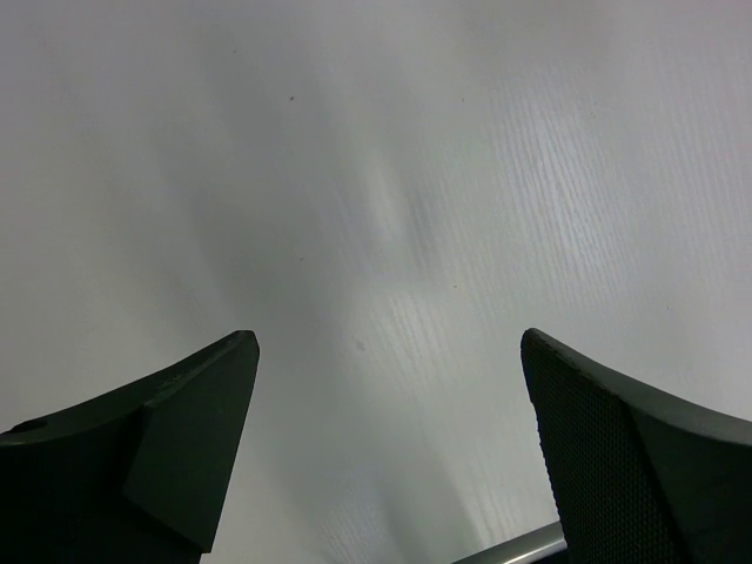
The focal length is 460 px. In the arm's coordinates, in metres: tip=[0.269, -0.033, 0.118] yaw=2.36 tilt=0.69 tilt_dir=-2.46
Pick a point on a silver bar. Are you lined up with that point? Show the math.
Silver bar: at (517, 546)
Where the gripper would land, going straight down: (370, 283)
Offset right in the image ~ 0.096 m
Offset up in the image ~ -0.179 m
Image right, in the arm's axes = (cos(yaw), sin(yaw)) = (cos(2.36), sin(2.36)) = (-0.710, 0.704)
Image up, in the arm's axes = (-sin(yaw), cos(yaw)) = (-0.704, -0.710)
Move = offset right * image right + offset up * image up = 0.096 * (-0.710, 0.704) + (-0.179) * (-0.704, -0.710) = (0.058, 0.195) m
Target = tip + move = (0.269, -0.033) + (0.058, 0.195) = (0.327, 0.162) m
Distance to move = sqrt(0.058**2 + 0.195**2) = 0.203 m
Lined up (within 0.02 m)? 0.203 >= 0.02, so no
